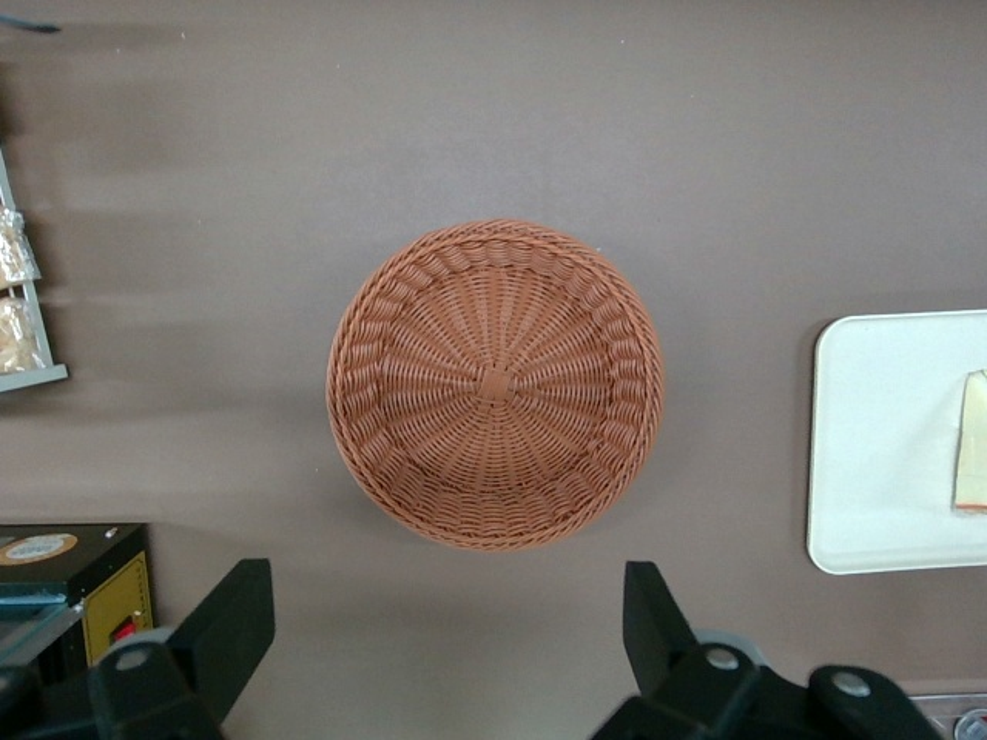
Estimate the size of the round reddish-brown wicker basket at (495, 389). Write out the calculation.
Physical size ≈ 29.1 cm
Edge pixels: (378, 503), (613, 268)
Size in pixels = √((613 - 378)² + (503 - 268)²) = 332 px
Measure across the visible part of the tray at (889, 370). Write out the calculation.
Physical size ≈ 26.6 cm
Edge pixels: (897, 315), (897, 569)
Size in pixels = 569 - 315 = 254 px
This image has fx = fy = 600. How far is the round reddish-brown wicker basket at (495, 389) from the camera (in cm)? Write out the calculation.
Depth = focal length · physical size / size in pixels = 600 · 29.1 / 332 = 52.6 cm
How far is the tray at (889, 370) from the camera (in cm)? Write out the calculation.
Depth = focal length · physical size / size in pixels = 600 · 26.6 / 254 = 62.8 cm
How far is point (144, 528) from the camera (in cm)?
58.4
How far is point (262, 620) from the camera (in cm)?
14.4
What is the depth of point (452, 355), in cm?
55.7
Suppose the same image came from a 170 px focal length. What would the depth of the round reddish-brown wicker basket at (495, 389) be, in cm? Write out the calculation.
Depth = focal length · physical size / size in pixels = 170 · 29.1 / 332 = 14.9 cm
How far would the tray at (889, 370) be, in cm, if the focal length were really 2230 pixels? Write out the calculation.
Depth = focal length · physical size / size in pixels = 2230 · 26.6 / 254 = 233.5 cm
